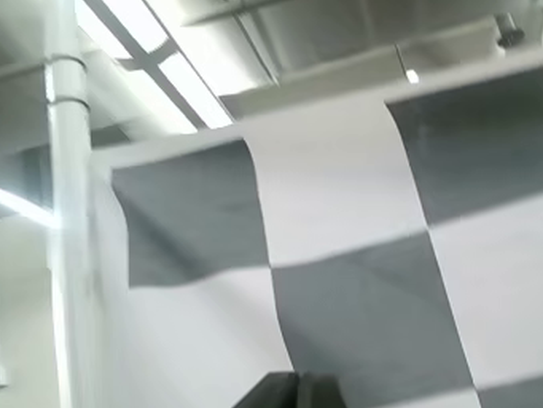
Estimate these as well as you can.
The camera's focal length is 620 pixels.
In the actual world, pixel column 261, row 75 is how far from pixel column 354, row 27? 0.505 m
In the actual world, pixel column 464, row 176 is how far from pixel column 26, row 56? 2.733 m
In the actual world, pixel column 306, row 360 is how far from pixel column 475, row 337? 0.153 m
